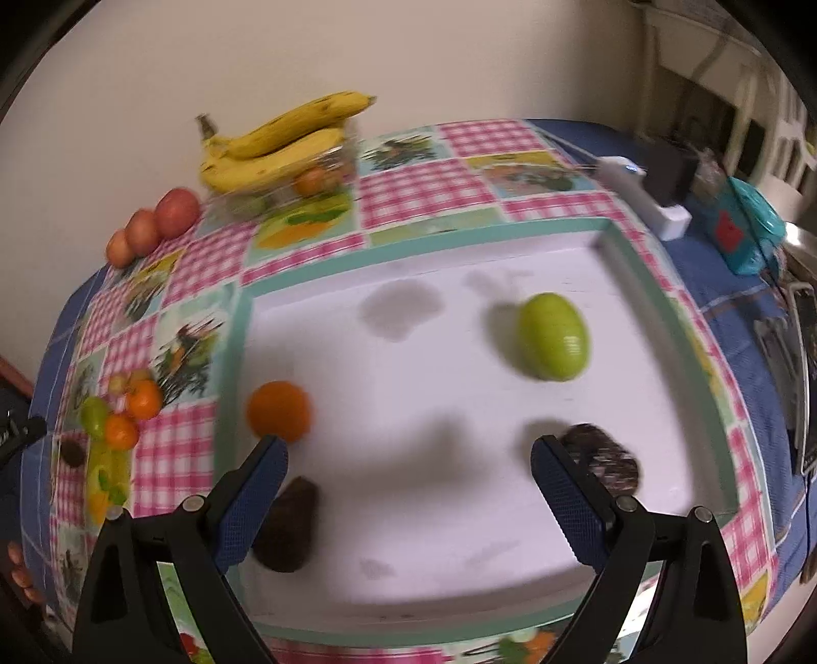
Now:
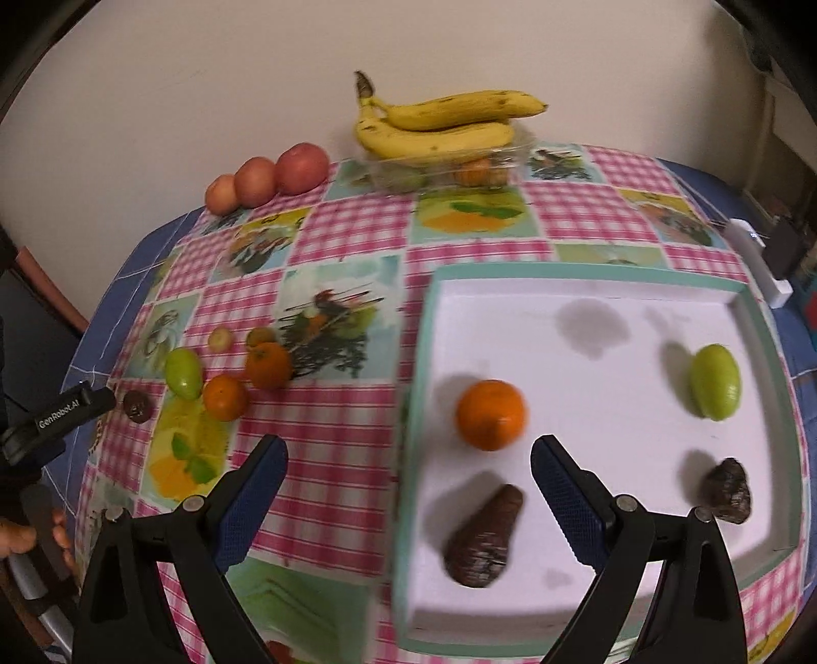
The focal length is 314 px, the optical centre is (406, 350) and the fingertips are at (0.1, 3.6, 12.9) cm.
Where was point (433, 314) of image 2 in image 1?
[245, 332]
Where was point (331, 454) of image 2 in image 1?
[189, 465]
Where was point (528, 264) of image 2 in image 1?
[332, 261]
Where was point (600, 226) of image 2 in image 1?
[426, 201]
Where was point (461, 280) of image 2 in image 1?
[268, 294]
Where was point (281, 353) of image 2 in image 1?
[152, 387]
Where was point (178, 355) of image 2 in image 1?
[90, 403]
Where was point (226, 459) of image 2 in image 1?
[131, 483]
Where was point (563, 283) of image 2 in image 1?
[367, 271]
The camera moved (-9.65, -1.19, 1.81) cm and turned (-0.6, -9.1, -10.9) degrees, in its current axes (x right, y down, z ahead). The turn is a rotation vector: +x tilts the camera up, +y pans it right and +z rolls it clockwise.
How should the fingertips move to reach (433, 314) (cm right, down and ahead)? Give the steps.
Same point in image 1: (245, 332)
Lens distortion: too large to triangulate
Depth ≈ 20.1 cm
Right of the camera = (x - centre x) * depth / focal length = (433 - 406) * 20.1 / 314 = 1.7 cm
Down from the camera = (y - centre y) * depth / focal length = (314 - 350) * 20.1 / 314 = -2.3 cm
From the fingertips = (right, down, depth) - fingertips = (1.7, -2.3, 20.1) - (0.1, 3.6, 12.9) = (1.6, -5.9, 7.2) cm
If I closed now, would that point be between the fingertips? no
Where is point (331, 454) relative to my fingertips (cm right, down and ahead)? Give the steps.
Same point in image 1: (189, 465)
Lens distortion: too large to triangulate
Depth ≈ 18.8 cm
Right of the camera ≈ -4.8 cm
Down from the camera ≈ 6.6 cm
From the fingertips = (right, down, depth) - fingertips = (-4.8, 6.6, 18.8) - (0.1, 3.6, 12.9) = (-4.9, 3.0, 5.9) cm
If I closed now, would that point be between the fingertips? no
